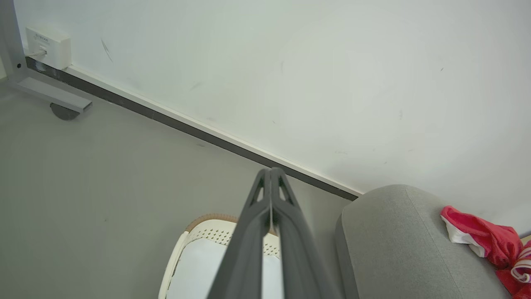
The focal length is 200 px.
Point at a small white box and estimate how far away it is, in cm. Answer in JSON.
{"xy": [48, 40], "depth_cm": 50.4}
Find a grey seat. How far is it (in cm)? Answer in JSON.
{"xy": [403, 262], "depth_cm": 45.7}
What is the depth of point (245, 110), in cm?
68.3
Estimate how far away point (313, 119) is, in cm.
69.4
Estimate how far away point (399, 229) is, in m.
0.502
